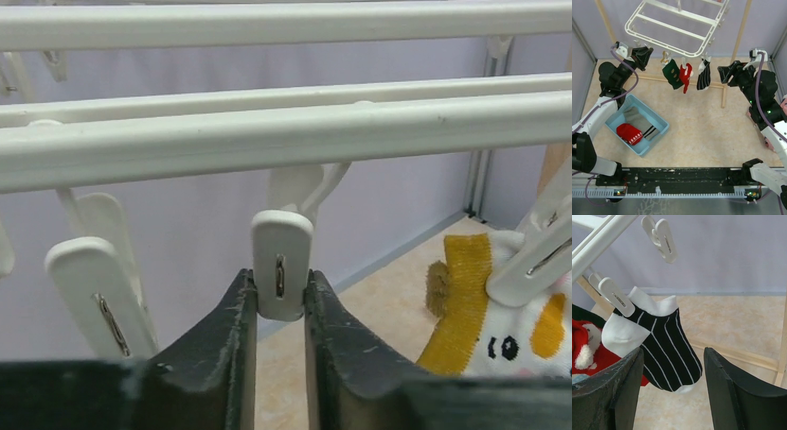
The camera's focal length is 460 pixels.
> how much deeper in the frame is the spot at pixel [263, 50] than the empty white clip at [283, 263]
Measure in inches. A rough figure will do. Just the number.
16
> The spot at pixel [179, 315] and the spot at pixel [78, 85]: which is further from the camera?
spot at pixel [179, 315]
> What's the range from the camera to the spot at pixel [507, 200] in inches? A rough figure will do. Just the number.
35
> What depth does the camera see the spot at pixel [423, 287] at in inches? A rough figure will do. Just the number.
28
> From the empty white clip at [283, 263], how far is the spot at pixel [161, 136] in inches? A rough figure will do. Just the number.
2
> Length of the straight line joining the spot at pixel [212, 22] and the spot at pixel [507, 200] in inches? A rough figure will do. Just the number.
34
